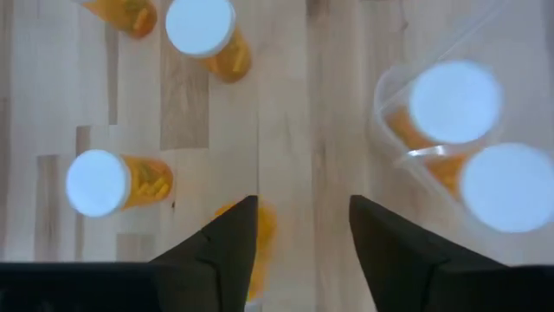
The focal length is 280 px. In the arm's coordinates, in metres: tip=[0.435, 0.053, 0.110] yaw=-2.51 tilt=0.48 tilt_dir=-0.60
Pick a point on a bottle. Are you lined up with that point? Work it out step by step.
Bottle: pixel (204, 35)
Spot straight below the gripper: (316, 193)
Gap right in the picture ~ -0.068 m
Gap up in the picture ~ 0.102 m
Picture right, in the arm's axes = (cos(yaw), sin(yaw)) = (cos(-2.51), sin(-2.51)) = (-0.807, -0.590)
Picture up, in the arm's axes = (-sin(yaw), cos(yaw)) = (0.590, -0.807)
Move = gap right * picture right + gap up * picture up = -0.068 * (-0.807, -0.590) + 0.102 * (0.590, -0.807) = (0.115, -0.042) m
Goal = tip + move = (0.435, 0.053) + (0.115, -0.042) = (0.550, 0.011) m
Distance to move = sqrt(0.115**2 + (-0.042)**2) = 0.122 m
Lined up (within 0.02 m)? 0.122 >= 0.02, so no
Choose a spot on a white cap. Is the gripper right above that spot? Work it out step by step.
White cap: pixel (506, 177)
Spot straight below the gripper: (316, 193)
Gap right in the picture ~ 0.098 m
Gap up in the picture ~ 0.012 m
Picture right, in the arm's axes = (cos(yaw), sin(yaw)) = (cos(-2.51), sin(-2.51)) = (-0.807, -0.590)
Picture up, in the arm's axes = (-sin(yaw), cos(yaw)) = (0.590, -0.807)
Move = gap right * picture right + gap up * picture up = 0.098 * (-0.807, -0.590) + 0.012 * (0.590, -0.807) = (-0.072, -0.068) m
Goal = tip + move = (0.435, 0.053) + (-0.072, -0.068) = (0.363, -0.015) m
Distance to move = sqrt((-0.072)**2 + (-0.068)**2) = 0.099 m
Lined up (within 0.02 m)? 0.099 >= 0.02, so no
